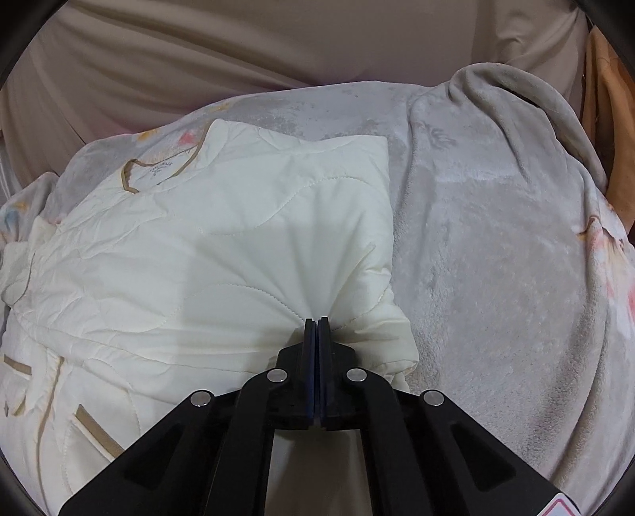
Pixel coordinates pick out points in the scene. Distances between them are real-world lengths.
What's the distance between the spot at pixel 364,380 and the spot at pixel 187,259?
=> ~13.2 centimeters
In this picture, how far from the camera is the spot at pixel 364,380?
=> ~7.2 centimeters
depth from camera for the spot at pixel 259,137
=> ~20.3 centimeters
What distance is there between the spot at pixel 354,253 and the spot at pixel 405,251?
=> ~3.9 centimeters
